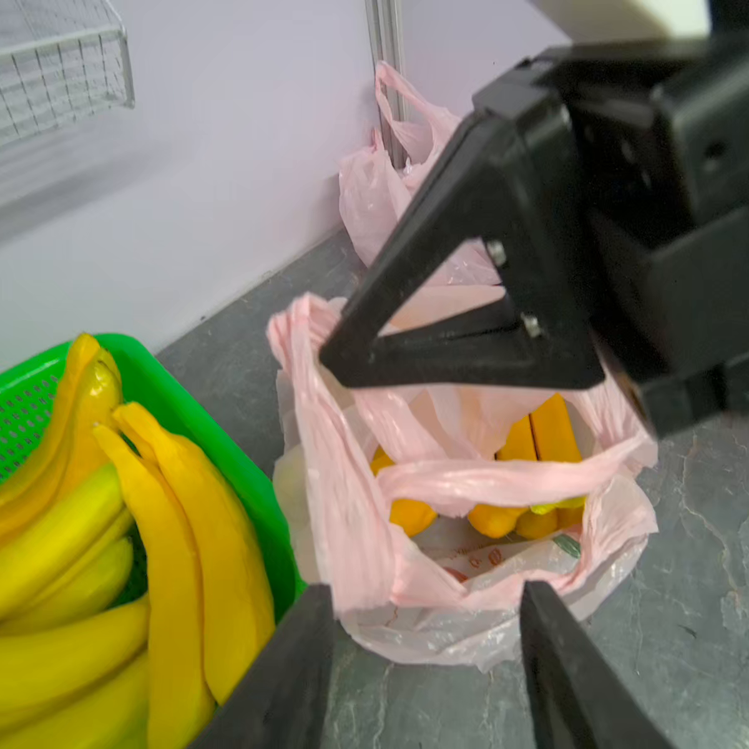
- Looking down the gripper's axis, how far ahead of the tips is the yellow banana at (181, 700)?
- 0.044 m from the fingertips.
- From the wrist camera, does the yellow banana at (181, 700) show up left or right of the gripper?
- That's left.
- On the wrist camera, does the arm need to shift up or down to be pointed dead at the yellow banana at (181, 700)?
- The answer is down.
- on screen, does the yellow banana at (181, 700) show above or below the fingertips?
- In the camera image, the yellow banana at (181, 700) is below the fingertips.
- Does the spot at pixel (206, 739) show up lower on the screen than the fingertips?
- Yes.
